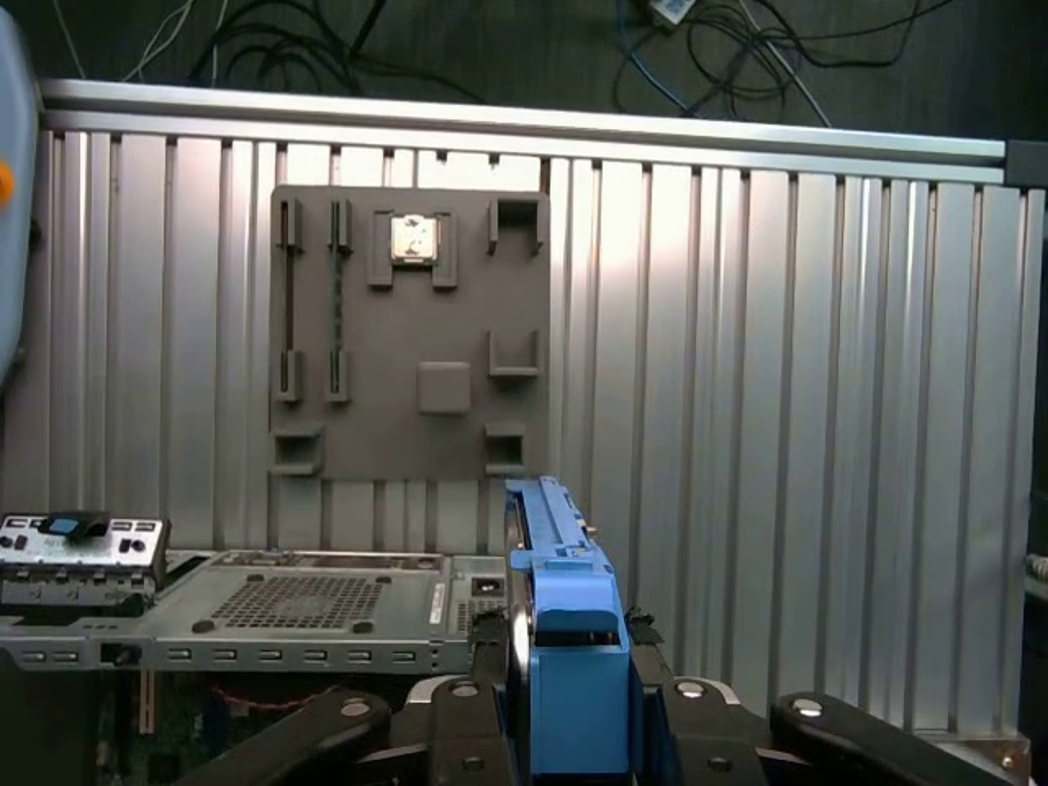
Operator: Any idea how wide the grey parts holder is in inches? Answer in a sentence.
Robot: From the image, the width of the grey parts holder is estimated at 8.0 inches.
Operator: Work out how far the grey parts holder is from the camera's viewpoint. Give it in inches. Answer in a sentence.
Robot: The distance between the lens and the grey parts holder is 19.1 inches.
